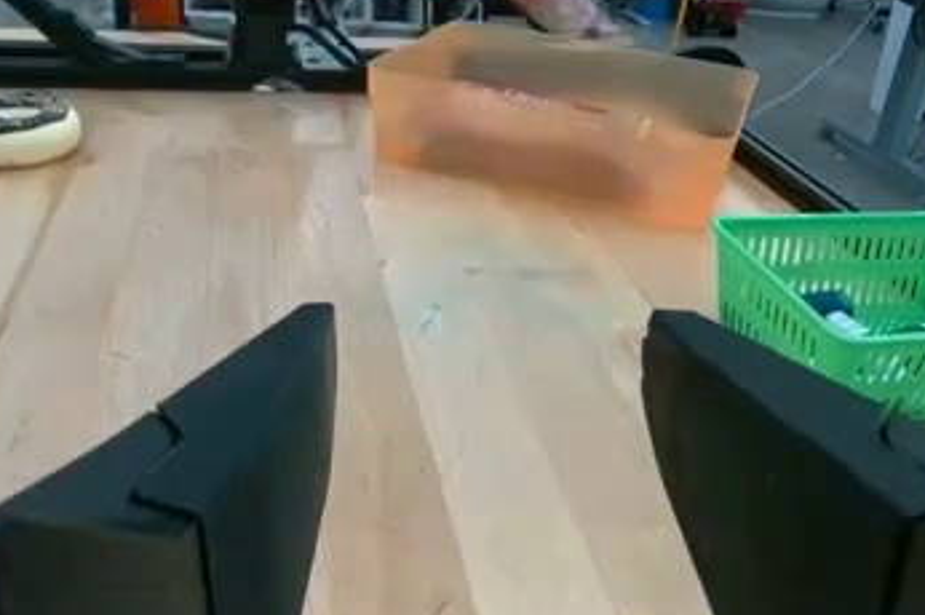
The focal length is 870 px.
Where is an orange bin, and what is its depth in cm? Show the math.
Location: (519, 108)
Opposite edges: (369, 85), (732, 153)
Span in the image = √((732 − 369)² + (153 − 85)²) = 369 px
Physical span ≈ 24.2 cm
Distance = focal length × physical span / span in the image = 870 × 24.2 / 369 = 57.1 cm
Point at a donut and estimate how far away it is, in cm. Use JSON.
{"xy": [14, 129], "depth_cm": 58.2}
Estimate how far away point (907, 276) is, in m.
0.47
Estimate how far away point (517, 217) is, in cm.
56.8
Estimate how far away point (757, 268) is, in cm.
39.9
